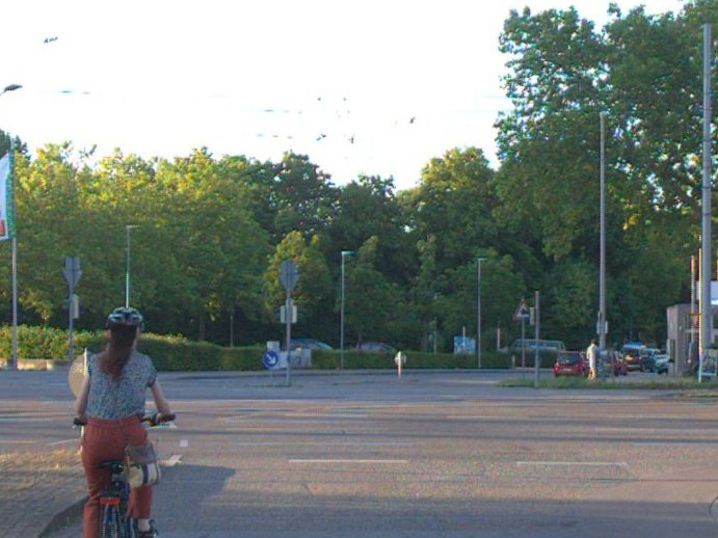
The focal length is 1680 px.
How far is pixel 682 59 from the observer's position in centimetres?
6372

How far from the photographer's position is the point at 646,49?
63.4 metres

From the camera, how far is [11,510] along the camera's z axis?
14301 mm

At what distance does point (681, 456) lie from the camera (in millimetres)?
23171

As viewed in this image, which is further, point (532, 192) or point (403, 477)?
point (532, 192)

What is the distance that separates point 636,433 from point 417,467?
22.7ft

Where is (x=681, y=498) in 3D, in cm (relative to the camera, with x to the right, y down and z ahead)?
(344, 233, 1769)

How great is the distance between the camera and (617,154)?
201ft

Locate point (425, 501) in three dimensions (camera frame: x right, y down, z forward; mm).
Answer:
(679, 2238, 16888)

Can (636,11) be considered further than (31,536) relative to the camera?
Yes

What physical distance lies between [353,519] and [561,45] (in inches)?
1983

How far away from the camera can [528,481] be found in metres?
19.5

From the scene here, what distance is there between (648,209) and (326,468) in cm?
5275

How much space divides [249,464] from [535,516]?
642 cm

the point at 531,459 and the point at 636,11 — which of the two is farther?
the point at 636,11

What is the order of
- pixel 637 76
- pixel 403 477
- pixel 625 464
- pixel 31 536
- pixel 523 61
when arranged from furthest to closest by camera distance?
pixel 523 61
pixel 637 76
pixel 625 464
pixel 403 477
pixel 31 536

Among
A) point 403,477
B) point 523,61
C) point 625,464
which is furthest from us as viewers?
point 523,61

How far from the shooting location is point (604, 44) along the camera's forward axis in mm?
64347

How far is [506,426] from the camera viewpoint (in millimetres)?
28396

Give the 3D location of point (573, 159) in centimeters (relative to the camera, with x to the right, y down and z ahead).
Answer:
(807, -392, 6314)

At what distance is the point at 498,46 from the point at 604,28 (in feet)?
15.6

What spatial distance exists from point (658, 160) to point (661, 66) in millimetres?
10783

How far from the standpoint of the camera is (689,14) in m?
62.4
